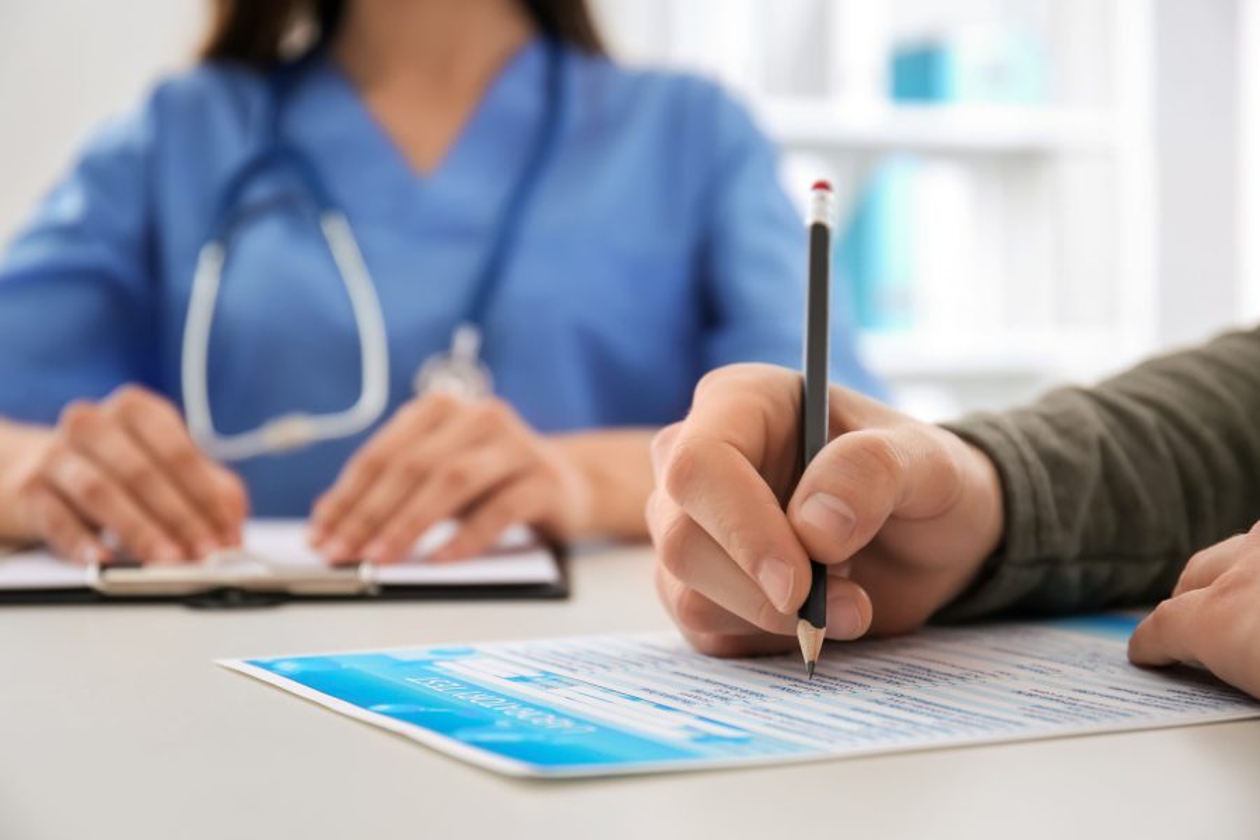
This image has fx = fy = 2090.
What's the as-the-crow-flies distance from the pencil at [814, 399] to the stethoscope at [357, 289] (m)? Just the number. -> 0.56
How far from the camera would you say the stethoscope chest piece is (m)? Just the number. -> 1.22
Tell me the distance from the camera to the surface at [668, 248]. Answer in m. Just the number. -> 1.29
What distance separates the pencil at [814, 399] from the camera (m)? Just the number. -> 0.71
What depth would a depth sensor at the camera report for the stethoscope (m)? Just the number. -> 1.23
